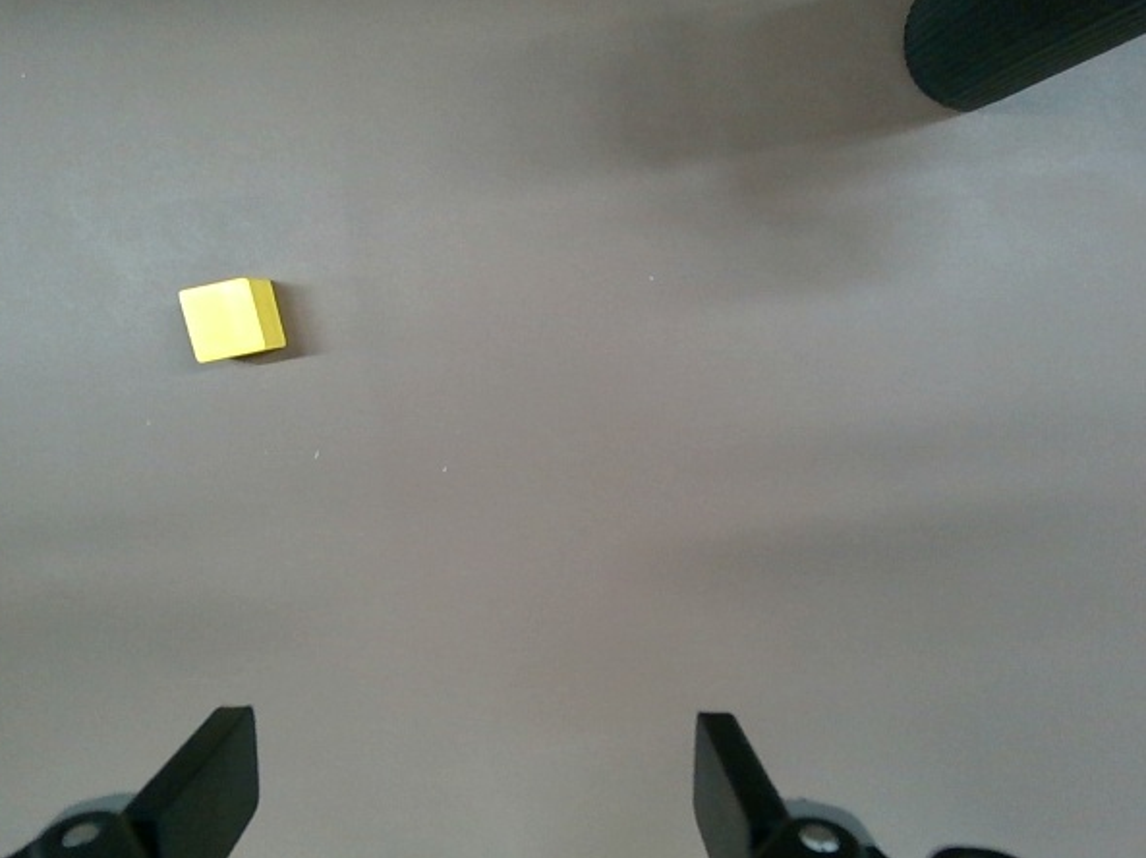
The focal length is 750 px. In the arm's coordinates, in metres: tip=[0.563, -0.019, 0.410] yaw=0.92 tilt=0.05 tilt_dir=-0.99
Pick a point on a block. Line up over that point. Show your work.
Block: at (227, 317)
Spot straight below the gripper: (522, 448)
Gap right in the image ≈ -0.197 m
Gap up in the image ≈ 0.099 m
Image right, in the arm's axes = (cos(yaw), sin(yaw)) = (cos(0.92), sin(0.92)) = (0.606, 0.796)
Image up, in the arm's axes = (-sin(yaw), cos(yaw)) = (-0.796, 0.606)
Move = gap right · image right + gap up · image up = -0.197 · (0.606, 0.796) + 0.099 · (-0.796, 0.606) = (-0.198, -0.097) m
Target = tip + move = (0.563, -0.019) + (-0.198, -0.097) = (0.365, -0.116) m
Length of the move = √((-0.198)² + (-0.097)²) = 0.220 m
Lined up before the move (within 0.02 m)? 0.220 ≥ 0.02, so no
